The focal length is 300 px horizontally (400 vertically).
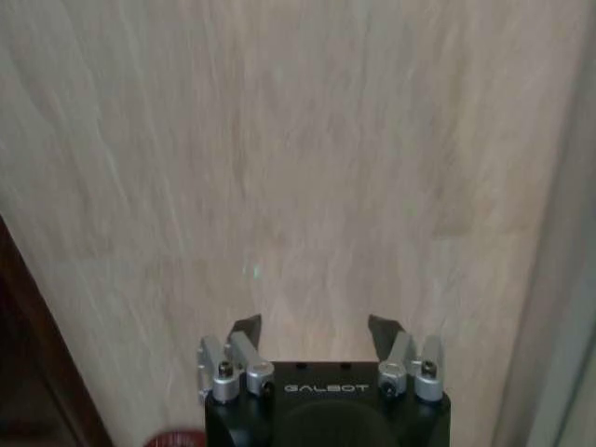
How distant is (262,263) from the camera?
0.286 meters

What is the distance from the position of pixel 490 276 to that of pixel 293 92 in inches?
8.33

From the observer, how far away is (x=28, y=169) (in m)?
0.270

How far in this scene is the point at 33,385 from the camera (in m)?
0.348

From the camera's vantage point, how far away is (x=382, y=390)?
0.130 meters

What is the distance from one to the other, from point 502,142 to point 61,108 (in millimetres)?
350

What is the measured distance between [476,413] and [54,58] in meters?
0.476

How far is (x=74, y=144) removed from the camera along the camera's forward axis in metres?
0.257

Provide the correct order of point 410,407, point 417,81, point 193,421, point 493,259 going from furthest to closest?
point 193,421 → point 493,259 → point 417,81 → point 410,407

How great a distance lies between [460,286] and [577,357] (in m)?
0.089

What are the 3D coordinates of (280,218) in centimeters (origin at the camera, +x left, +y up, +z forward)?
(1.8, 0.7, 26.7)

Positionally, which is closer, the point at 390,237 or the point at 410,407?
the point at 410,407

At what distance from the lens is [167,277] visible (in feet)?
0.991

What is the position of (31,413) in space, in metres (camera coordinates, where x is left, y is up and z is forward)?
(0.332, -0.170, 0.369)

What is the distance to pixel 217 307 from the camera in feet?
1.020

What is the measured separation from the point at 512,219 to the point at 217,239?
0.840ft

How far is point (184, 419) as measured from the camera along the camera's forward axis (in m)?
0.386

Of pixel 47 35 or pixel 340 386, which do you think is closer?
pixel 340 386

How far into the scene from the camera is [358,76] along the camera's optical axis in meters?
0.218

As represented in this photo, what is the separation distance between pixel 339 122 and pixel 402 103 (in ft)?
0.156

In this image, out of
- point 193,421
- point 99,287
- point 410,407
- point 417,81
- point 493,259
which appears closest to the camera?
point 410,407

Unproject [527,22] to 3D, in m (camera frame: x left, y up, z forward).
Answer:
(-0.150, 0.102, 0.198)

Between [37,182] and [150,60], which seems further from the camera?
[37,182]
